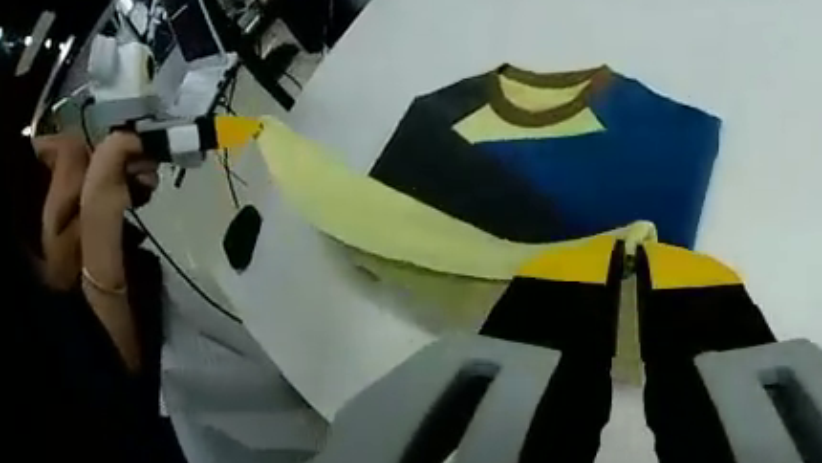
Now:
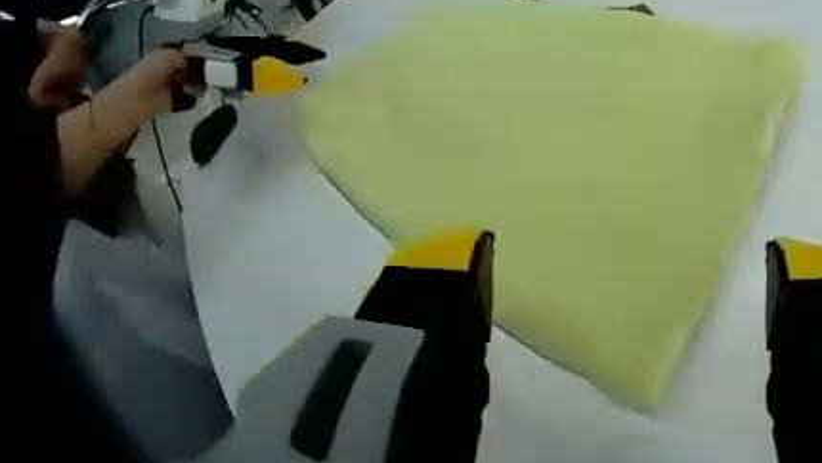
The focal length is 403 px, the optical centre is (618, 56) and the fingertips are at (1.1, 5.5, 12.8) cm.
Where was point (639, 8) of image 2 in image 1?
[602, 69]
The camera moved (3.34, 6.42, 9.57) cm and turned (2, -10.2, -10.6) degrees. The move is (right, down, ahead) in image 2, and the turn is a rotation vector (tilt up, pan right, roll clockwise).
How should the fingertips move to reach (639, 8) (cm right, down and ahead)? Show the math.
Same point in image 1: (602, 69)
Lens distortion: small
Corrected for the turn = (602, 69) rotated by (-2, 10.2, 10.6) degrees = (670, 87)
Parallax in y = 87 - 8 = 79 px
Pixels from centre = 87 - 56 = 31 px
Depth = (focal length × move down - pixels from centre × move ahead) / parallax = (403 × 6.42 - 31 × 9.57) / 79 = (2587.26 - 296.67) / 79 = 2290.59 / 79 = 29.0 cm
Right of the camera = (x - centre x) × depth / focal length = (639 - 618) × 29.0 / 403 = 1.5 cm
Down from the camera = (y - centre y) × depth / focal length = (8 - 56) × 29.0 / 403 = -3.5 cm
From the fingertips = (right, down, depth) - fingertips = (1.5, -3.5, 29.0) - (1.1, 5.5, 12.8) = (0.4, -9.0, 16.2) cm
Between the fingers? no
